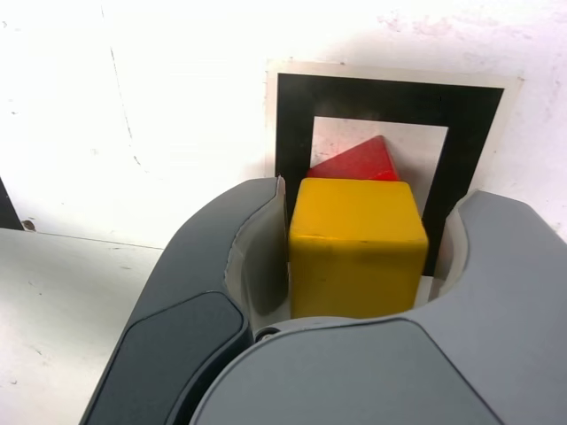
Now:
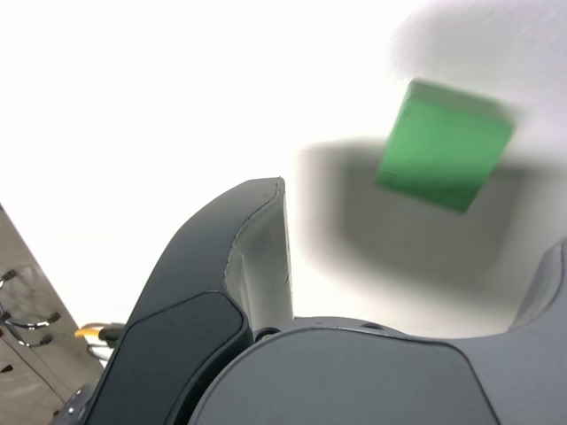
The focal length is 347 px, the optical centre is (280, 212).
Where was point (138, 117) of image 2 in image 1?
out of view
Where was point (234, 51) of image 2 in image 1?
out of view
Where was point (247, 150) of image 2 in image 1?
out of view
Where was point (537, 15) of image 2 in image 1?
out of view
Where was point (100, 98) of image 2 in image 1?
out of view
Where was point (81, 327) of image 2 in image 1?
out of view
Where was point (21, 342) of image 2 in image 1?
out of view
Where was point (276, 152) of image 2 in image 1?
out of view
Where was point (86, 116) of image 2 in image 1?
out of view
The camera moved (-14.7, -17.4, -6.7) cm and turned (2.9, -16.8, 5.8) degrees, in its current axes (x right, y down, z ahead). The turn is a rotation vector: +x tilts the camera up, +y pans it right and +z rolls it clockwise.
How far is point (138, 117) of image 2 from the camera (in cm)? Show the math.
Match in image 1: out of view, so can't triangulate
Depth: about 22.6 cm
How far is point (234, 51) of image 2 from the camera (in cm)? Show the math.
Match in image 1: out of view, so can't triangulate
Depth: about 18.3 cm
